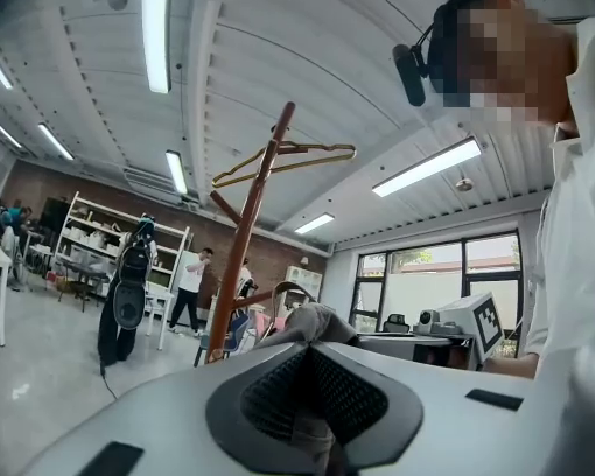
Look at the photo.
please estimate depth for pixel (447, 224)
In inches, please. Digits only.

93.1

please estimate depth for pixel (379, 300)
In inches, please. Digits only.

137.7

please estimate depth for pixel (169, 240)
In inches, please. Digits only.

141.5

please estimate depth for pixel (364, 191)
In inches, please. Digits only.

102.3

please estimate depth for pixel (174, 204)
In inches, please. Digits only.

149.8

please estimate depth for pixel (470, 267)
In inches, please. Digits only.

82.3

